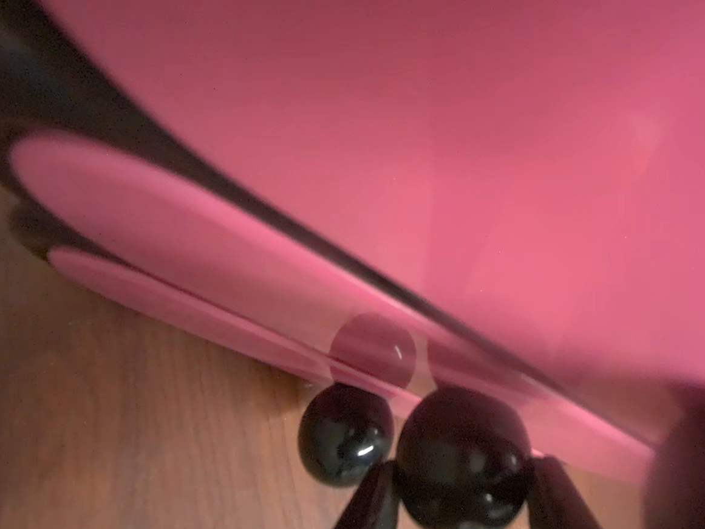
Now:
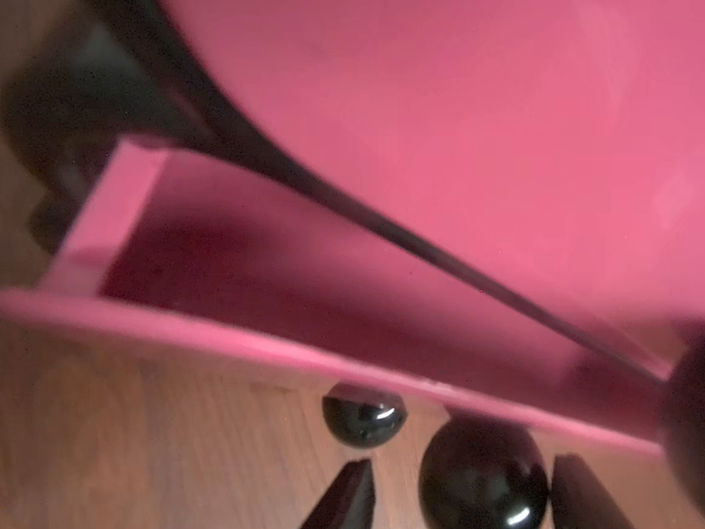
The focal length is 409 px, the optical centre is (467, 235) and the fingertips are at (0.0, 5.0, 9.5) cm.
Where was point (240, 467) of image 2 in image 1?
[210, 488]
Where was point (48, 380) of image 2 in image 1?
[24, 374]
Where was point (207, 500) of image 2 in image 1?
[171, 518]
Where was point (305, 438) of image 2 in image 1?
[283, 462]
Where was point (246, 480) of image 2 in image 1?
[215, 502]
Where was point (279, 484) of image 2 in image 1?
[249, 511]
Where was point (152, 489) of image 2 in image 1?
[114, 500]
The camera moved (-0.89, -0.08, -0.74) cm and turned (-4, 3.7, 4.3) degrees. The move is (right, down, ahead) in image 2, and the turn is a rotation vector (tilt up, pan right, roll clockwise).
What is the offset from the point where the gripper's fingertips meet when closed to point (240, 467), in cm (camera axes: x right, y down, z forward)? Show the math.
Match in image 1: (210, 488)
Lens distortion: small
With the camera's turn undone = (210, 488) rotated by (4, -3.7, -4.3) degrees = (203, 479)
Disparity in x = 203 - 240 = -37 px
Pixels from centre = 203 - 467 = -264 px
Depth = (focal length * move right - pixels from centre * move ahead) / disparity = (409 * (-0.89) - (-264) * (-0.74)) / (-37) = (-364.01 - 195.36) / (-37) = -559.37 / (-37) = 15.1 cm
Right of the camera ≈ -8.4 cm
Down from the camera ≈ 8.0 cm
Offset = (right, down, depth) - fingertips = (-8.4, 8.0, 15.1) - (0.0, 5.0, 9.5) = (-8.4, 3.0, 5.6) cm
Would closing now pinch that exact spot? no
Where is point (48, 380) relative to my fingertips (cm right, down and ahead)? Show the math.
Match in image 1: (24, 374)
Lens distortion: small
With the camera's turn undone = (24, 374) rotated by (4, -3.7, -4.3) degrees = (-14, 387)
Disparity in x = -14 - 48 = -62 px
Pixels from centre = -14 - 467 = -481 px
Depth = (focal length * move right - pixels from centre * move ahead) / disparity = (409 * (-0.89) - (-481) * (-0.74)) / (-62) = (-364.01 - 355.94) / (-62) = -719.95 / (-62) = 11.6 cm
Right of the camera ≈ -11.9 cm
Down from the camera ≈ 3.8 cm
Offset = (right, down, depth) - fingertips = (-11.9, 3.8, 11.6) - (0.0, 5.0, 9.5) = (-11.9, -1.2, 2.1) cm
Would closing now pinch that exact spot? no
